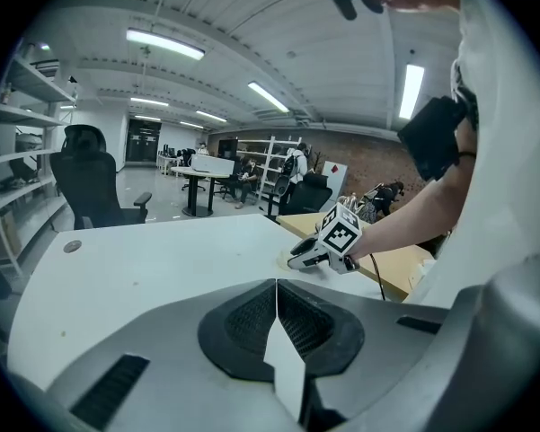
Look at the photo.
What's the depth of pixel (332, 163) in this frame? (in m) Format: JSON
Answer: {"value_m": 2.83}
Find the depth of pixel (343, 116). (in m) Format: JSON
Answer: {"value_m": 2.72}
Is pixel (163, 223) more distant from the camera than 0.9 m? Format: JSON
Answer: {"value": false}
Need depth of pixel (259, 164) from the camera. (in m) Format: JSON
Answer: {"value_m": 4.31}
From the camera, how far is pixel (377, 240)? (in m) Format: JSON
Answer: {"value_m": 0.23}
How much depth separates pixel (333, 95) from pixel (175, 189)? (in m) Format: JSON
Answer: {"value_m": 1.19}
Tell me how far it is between pixel (332, 163) and pixel (343, 116). (in m) Format: JSON
Answer: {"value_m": 1.41}
